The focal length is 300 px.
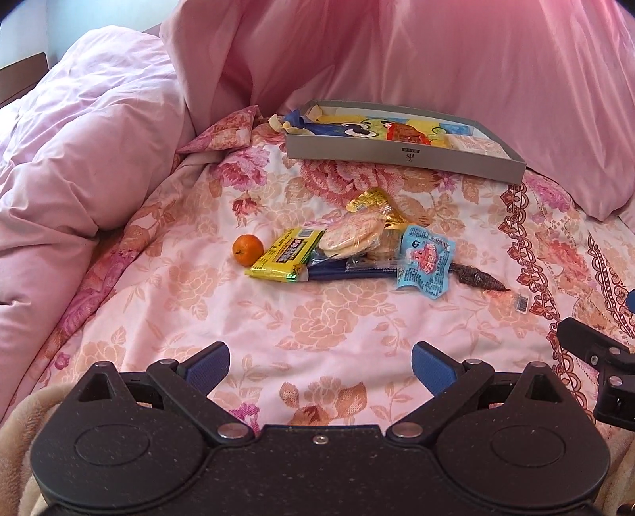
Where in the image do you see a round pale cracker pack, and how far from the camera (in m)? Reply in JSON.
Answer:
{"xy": [351, 234], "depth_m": 0.304}

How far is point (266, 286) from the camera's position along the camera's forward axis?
308 mm

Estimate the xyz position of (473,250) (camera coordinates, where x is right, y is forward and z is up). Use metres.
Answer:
(0.202, 0.355, 0.031)

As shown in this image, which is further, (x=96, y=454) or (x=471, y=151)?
(x=471, y=151)

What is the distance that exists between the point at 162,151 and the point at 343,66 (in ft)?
1.382

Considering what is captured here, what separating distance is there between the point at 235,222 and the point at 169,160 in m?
0.160

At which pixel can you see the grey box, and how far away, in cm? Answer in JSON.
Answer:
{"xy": [405, 156], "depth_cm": 35.7}

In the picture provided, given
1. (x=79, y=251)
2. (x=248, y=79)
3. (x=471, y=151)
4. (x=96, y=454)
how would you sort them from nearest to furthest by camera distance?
(x=96, y=454) < (x=79, y=251) < (x=471, y=151) < (x=248, y=79)

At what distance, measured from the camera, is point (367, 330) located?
0.272 meters

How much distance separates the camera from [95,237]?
13.24 inches

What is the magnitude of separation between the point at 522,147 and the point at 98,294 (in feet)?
2.650

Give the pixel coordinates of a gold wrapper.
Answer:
(371, 204)

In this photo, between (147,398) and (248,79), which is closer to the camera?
(147,398)

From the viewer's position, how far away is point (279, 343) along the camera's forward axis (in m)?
0.258

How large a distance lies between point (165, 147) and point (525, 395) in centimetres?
48.8

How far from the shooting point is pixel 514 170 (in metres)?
0.339

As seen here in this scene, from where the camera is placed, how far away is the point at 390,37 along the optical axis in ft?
1.401

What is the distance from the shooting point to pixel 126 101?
1.035 ft

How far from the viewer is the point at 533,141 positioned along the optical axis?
0.483 meters

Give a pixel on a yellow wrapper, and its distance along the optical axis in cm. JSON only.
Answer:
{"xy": [287, 256], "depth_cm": 31.6}

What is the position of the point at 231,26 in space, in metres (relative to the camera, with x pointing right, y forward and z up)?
(-0.161, 0.378, 0.446)

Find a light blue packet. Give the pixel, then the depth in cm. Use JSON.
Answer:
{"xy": [424, 266], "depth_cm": 31.1}

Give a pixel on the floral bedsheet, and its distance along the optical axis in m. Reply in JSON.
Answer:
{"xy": [317, 317], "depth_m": 0.290}
